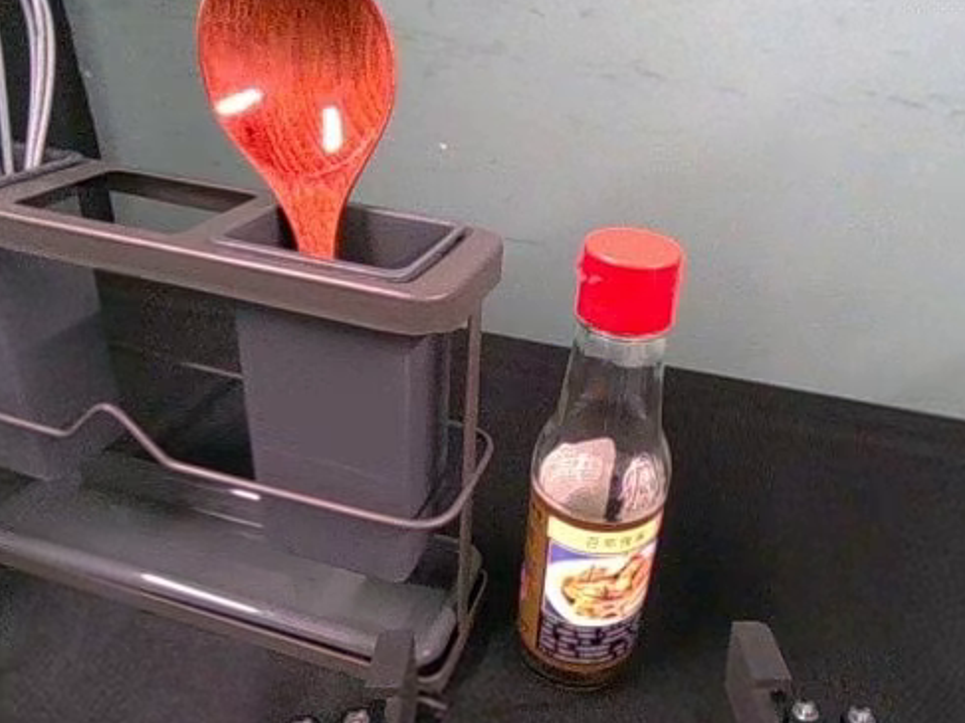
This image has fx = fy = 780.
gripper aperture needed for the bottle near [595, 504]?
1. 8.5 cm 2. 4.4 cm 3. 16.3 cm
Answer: 2
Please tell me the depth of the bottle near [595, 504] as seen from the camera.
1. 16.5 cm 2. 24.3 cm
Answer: 2
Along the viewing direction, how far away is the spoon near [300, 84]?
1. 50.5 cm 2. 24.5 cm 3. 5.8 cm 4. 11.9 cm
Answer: 2
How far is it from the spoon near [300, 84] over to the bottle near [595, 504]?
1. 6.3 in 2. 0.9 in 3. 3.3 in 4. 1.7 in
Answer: 1
